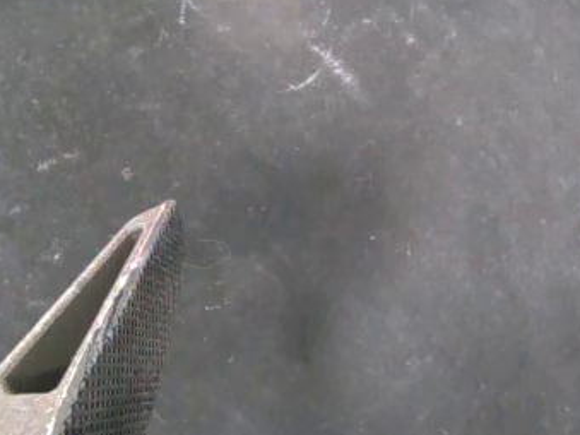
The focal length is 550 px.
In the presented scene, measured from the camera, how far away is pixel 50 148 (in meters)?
0.205

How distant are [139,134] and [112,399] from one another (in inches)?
5.53

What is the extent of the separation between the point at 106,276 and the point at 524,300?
0.176 metres

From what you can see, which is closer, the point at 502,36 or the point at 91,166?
the point at 91,166

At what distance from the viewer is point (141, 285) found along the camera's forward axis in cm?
9.9

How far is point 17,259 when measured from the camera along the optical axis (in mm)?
192

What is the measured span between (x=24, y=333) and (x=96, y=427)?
0.119 m

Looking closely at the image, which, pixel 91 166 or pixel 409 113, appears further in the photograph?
pixel 409 113

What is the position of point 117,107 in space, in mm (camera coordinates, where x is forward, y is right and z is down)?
(213, -63, -41)

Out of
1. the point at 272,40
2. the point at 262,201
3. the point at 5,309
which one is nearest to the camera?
the point at 5,309

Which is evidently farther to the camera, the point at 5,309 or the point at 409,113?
the point at 409,113

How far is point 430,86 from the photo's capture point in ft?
0.782

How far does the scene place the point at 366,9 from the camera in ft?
0.801

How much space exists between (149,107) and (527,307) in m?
0.169

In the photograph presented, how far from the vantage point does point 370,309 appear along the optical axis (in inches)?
8.11

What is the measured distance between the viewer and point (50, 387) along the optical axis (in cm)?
8.2

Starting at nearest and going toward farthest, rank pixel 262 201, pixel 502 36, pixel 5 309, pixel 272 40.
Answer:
pixel 5 309, pixel 262 201, pixel 272 40, pixel 502 36

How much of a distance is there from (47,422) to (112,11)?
0.188 m

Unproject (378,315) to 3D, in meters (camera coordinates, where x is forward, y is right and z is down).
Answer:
(0.206, 0.034, 0.037)

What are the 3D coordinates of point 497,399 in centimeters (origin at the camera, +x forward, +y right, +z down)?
(20.4, 8.0, 7.0)

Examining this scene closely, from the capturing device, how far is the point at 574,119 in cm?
24.7

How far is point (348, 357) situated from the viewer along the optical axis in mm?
200

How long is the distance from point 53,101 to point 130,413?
0.494 feet
